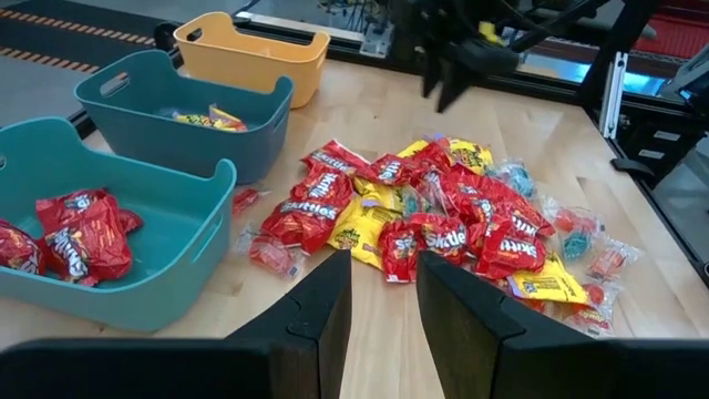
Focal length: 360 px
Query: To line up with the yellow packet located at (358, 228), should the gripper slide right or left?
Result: Left.
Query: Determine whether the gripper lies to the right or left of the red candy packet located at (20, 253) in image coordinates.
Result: Right.
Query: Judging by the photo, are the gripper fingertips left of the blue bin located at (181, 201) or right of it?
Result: Right.
